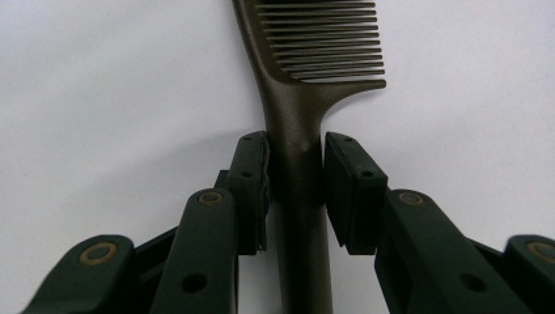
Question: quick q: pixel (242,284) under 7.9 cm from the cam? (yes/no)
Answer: No.

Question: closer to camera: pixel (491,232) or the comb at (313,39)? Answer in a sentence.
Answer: In this photo, of pixel (491,232) and the comb at (313,39), the one closer to the camera is the comb at (313,39).

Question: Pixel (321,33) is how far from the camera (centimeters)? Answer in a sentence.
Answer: In camera coordinates, pixel (321,33) has a depth of 9.0 cm.

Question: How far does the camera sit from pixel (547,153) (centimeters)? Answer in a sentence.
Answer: The estimated depth of pixel (547,153) from the camera is 11.9 cm.

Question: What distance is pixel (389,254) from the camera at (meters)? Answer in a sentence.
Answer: The camera is separated from pixel (389,254) by 0.068 m.

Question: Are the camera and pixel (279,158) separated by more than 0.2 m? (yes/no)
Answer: No.

